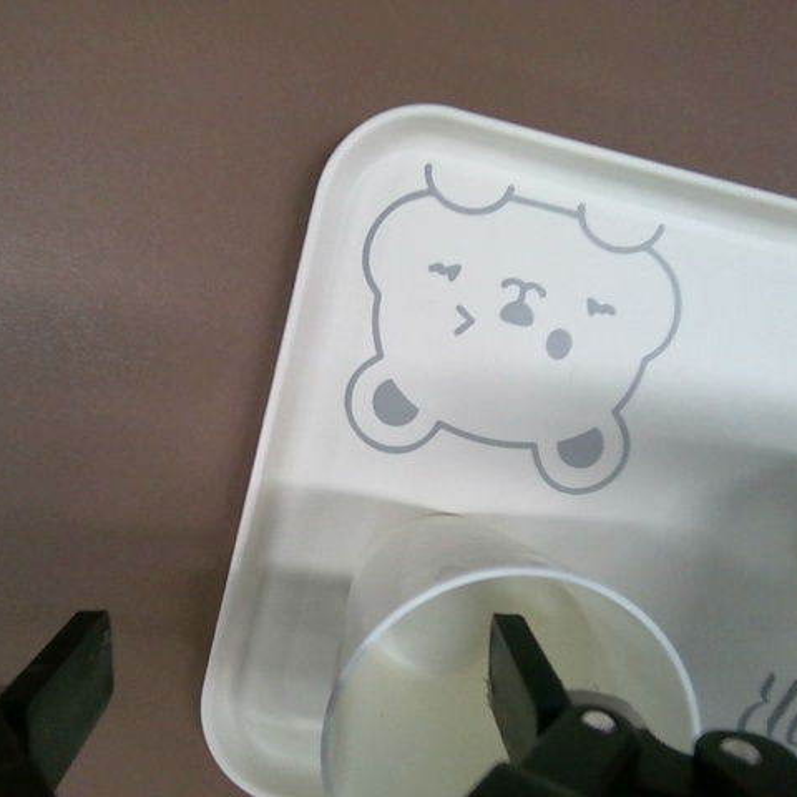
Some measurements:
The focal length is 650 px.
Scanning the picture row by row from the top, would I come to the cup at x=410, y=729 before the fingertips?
No.
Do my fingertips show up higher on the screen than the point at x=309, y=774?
Yes.
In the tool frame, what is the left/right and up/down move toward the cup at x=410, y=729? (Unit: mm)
The alignment correction needed for the cup at x=410, y=729 in the tool frame is 31 mm to the right and 37 mm down.
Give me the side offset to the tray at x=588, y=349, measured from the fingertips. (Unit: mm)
Roughly 90 mm to the right for the tray at x=588, y=349.
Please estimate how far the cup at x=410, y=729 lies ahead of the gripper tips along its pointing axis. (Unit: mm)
About 24 mm.
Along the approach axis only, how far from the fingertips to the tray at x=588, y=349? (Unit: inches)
Around 1.9 in to go.
